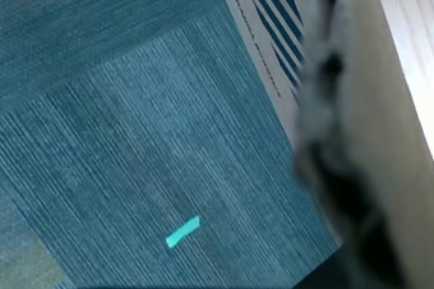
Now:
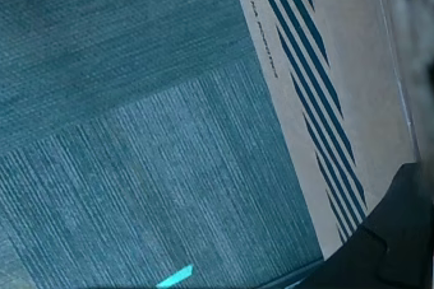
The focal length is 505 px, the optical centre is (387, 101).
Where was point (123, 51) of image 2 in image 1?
[102, 6]
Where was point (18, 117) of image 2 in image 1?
[6, 80]
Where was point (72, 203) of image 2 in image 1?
[70, 161]
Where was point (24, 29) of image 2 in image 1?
out of view
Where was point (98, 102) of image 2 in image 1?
[84, 59]
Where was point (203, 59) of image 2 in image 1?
[183, 7]
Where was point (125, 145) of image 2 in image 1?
[116, 100]
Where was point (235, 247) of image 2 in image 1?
[240, 195]
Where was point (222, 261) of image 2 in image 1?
[229, 210]
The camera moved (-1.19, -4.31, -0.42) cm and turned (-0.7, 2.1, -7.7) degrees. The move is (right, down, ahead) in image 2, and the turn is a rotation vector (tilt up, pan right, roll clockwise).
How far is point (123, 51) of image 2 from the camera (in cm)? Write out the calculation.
Match in image 1: (102, 6)
Lens distortion: small
With the camera's turn undone = (102, 6) rotated by (0.7, -2.1, 7.7) degrees = (93, -42)
Disparity in y = -42 - 51 = -93 px
Pixels from centre = -42 - 101 = -143 px
Depth = (focal length * move down - pixels from centre * move ahead) / disparity = (505 * (-4.31) - (-143) * (-0.42)) / (-93) = (-2176.55 - 60.06) / (-93) = -2236.61 / (-93) = 24.0 cm
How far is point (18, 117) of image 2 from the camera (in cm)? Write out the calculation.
Match in image 1: (6, 80)
Lens distortion: too large to triangulate
Depth by eye: about 22.2 cm
